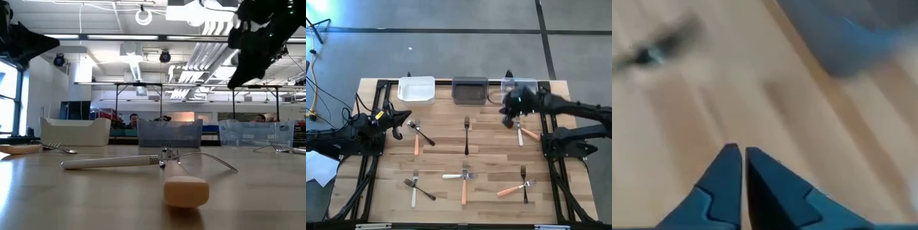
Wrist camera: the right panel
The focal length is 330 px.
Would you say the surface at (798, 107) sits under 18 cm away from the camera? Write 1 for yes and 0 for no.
0
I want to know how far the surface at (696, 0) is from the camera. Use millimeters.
~308 mm
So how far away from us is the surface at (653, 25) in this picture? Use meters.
~0.295 m
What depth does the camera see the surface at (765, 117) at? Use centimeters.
~27.3 cm
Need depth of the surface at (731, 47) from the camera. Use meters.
~0.293 m
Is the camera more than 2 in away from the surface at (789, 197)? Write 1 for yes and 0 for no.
1
